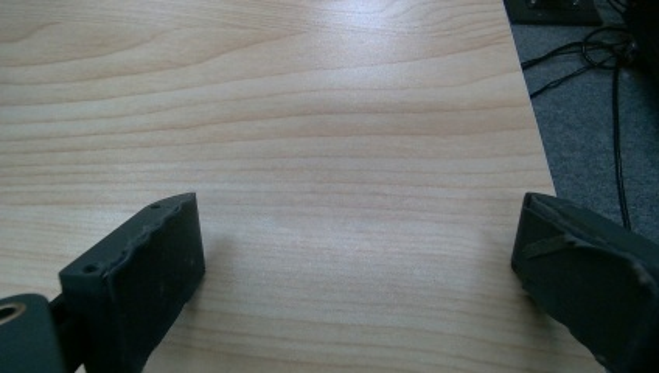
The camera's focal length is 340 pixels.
Identify whichever of point x=516, y=128 and point x=176, y=269 lies farther from the camera.
A. point x=176, y=269
B. point x=516, y=128
B
camera to point x=61, y=61 longer than camera to point x=263, y=255?
A. No
B. Yes
B
Please tell me the depth of point x=212, y=62 as seen from the camera.
A. 136 millimeters
B. 66 millimeters
C. 32 millimeters
A
Checking: how far is point x=540, y=73 from my camera right now?
A. 2729 millimeters
B. 1729 millimeters
C. 4306 millimeters
D. 1096 millimeters
D
How far is point x=128, y=25 from where the picture was taken?
A. 259 millimeters
B. 146 millimeters
B
Point x=263, y=255 to point x=128, y=25, how far?
A. 176 millimeters
B. 122 millimeters
B
how far apart point x=176, y=269 and point x=516, y=128
A. 118 millimeters
B. 69 millimeters
C. 203 millimeters
A
Between point x=212, y=62 and point x=61, y=61, what's the distance?
A. 90 millimeters
B. 62 millimeters
B
